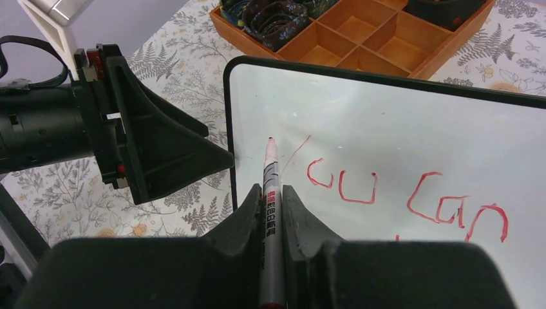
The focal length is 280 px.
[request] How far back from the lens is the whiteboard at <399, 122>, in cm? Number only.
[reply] 18.0
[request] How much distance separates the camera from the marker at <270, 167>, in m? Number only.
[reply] 0.165
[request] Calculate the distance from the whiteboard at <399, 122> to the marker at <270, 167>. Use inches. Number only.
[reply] 3.5
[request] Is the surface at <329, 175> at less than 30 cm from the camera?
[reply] yes
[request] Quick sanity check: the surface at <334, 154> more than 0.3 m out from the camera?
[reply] no
